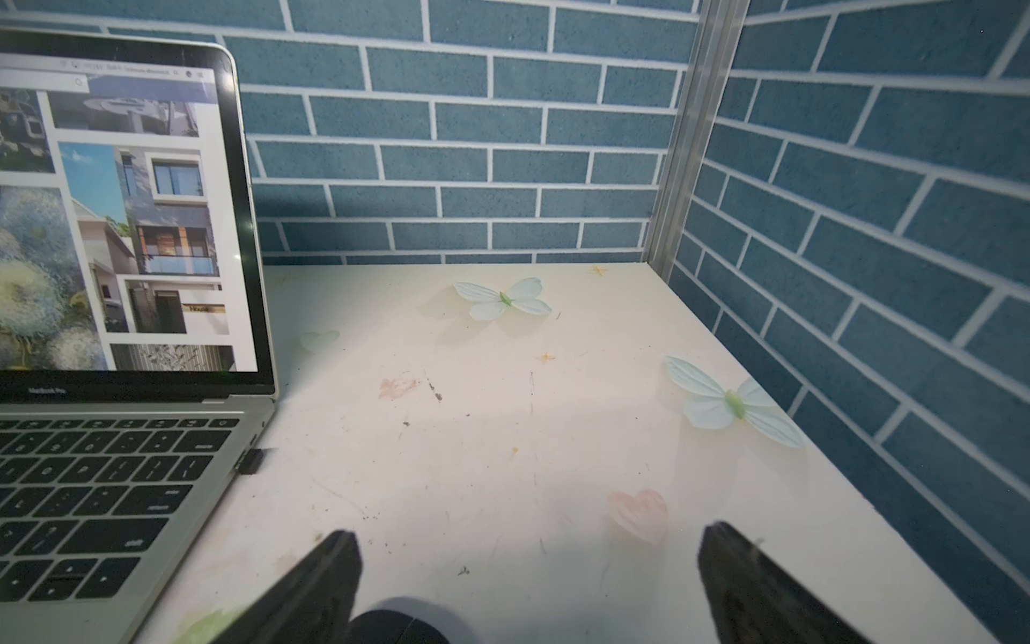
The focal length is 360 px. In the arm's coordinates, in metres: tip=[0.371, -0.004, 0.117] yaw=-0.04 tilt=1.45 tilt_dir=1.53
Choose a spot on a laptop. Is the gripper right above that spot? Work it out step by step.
Laptop: pixel (111, 502)
Going straight down, the gripper lands: below the image
Offset right in the image: about -0.220 m
Offset up in the image: about 0.064 m
Image right, in the arm's axes = (cos(yaw), sin(yaw)) = (cos(-0.04), sin(-0.04)) = (0.999, -0.040)
Image up, in the arm's axes = (-sin(yaw), cos(yaw)) = (0.040, 0.999)
Move = offset right * image right + offset up * image up = -0.220 * (0.999, -0.040) + 0.064 * (0.040, 0.999) = (-0.217, 0.073) m
New position = tip + move = (0.371, -0.004) + (-0.217, 0.073) = (0.154, 0.069) m
Length of the move = sqrt((-0.217)^2 + 0.073^2) = 0.229 m
Lined up (within 0.02 m)? 0.229 >= 0.02, so no
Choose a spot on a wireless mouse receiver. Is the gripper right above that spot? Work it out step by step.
Wireless mouse receiver: pixel (252, 460)
Going straight down, the gripper lands: below the image
Offset right in the image: about -0.161 m
Offset up in the image: about 0.093 m
Image right, in the arm's axes = (cos(yaw), sin(yaw)) = (cos(-0.04), sin(-0.04)) = (0.999, -0.040)
Image up, in the arm's axes = (-sin(yaw), cos(yaw)) = (0.040, 0.999)
Move = offset right * image right + offset up * image up = -0.161 * (0.999, -0.040) + 0.093 * (0.040, 0.999) = (-0.157, 0.099) m
New position = tip + move = (0.371, -0.004) + (-0.157, 0.099) = (0.214, 0.095) m
Length of the move = sqrt((-0.157)^2 + 0.099^2) = 0.186 m
Lined up (within 0.02 m)? 0.186 >= 0.02, so no
